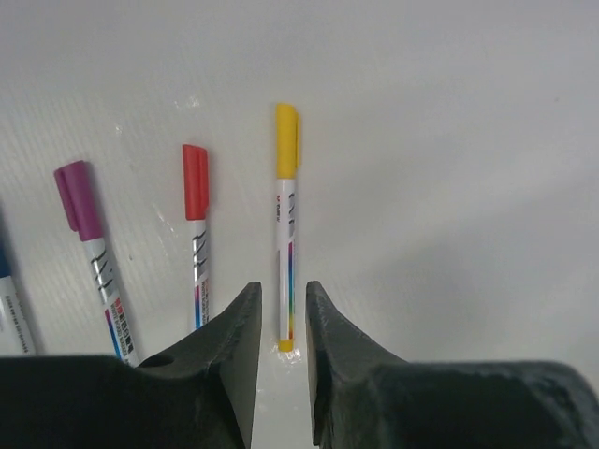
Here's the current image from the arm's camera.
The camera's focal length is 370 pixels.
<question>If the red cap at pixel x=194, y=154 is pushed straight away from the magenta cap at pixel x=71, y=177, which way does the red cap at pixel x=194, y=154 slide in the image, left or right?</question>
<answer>Right.</answer>
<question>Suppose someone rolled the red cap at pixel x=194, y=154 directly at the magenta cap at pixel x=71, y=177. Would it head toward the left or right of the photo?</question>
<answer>Left.</answer>
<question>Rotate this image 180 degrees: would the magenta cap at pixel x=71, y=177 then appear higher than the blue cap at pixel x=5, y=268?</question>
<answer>No.</answer>
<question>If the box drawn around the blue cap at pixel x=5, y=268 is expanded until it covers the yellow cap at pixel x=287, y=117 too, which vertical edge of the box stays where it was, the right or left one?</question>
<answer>Left.</answer>
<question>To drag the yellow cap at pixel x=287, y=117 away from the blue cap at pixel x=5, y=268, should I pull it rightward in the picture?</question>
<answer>Yes.</answer>
